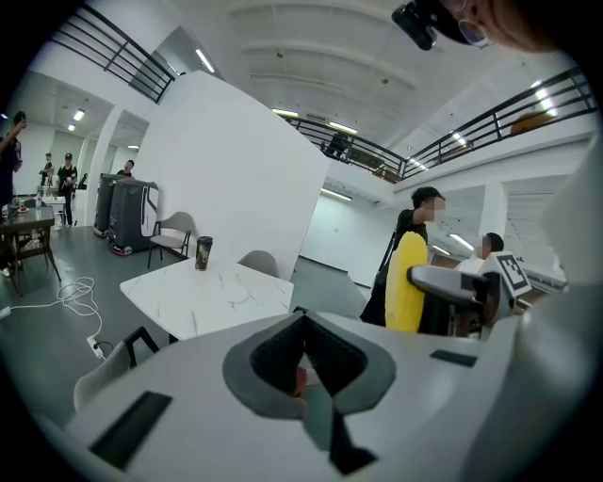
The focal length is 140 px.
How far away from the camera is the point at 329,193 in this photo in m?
4.223

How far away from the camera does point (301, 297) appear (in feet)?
7.936

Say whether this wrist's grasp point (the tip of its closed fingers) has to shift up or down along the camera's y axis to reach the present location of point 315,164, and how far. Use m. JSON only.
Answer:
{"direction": "up", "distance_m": 1.023}

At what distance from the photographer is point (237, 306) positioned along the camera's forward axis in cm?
57.6

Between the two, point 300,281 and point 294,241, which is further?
point 300,281

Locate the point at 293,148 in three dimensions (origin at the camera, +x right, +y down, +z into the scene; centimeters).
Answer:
(-12.3, -119.2, 161.2)

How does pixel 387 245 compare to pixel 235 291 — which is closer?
pixel 235 291

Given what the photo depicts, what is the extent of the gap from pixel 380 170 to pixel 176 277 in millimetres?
4428

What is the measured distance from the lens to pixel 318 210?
4.321 m

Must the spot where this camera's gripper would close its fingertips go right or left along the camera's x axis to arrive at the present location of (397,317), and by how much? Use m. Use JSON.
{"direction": "right", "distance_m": 0.093}

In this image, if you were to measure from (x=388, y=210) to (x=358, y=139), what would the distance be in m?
2.449

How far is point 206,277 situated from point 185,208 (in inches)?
70.53

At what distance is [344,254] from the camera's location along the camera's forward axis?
4491mm

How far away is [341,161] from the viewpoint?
3154mm

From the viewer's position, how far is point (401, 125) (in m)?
3.395

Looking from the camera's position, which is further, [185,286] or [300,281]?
[300,281]

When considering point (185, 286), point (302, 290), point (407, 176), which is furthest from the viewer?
point (407, 176)

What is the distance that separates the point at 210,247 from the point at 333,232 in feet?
13.068

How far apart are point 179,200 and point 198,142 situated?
3.092 ft

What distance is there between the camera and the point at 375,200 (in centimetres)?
419.3

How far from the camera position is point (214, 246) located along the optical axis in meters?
1.826

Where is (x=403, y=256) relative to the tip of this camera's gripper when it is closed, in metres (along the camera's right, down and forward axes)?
(0.116, -0.035, 0.044)

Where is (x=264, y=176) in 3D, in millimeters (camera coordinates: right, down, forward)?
(-491, -829, 1671)

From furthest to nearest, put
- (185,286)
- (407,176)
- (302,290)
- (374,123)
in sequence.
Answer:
1. (374,123)
2. (407,176)
3. (302,290)
4. (185,286)

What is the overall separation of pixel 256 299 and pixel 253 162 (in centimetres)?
169.3

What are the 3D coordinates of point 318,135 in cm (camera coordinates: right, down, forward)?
(46.8, -318.6, 363.5)

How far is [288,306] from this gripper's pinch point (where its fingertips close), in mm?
680
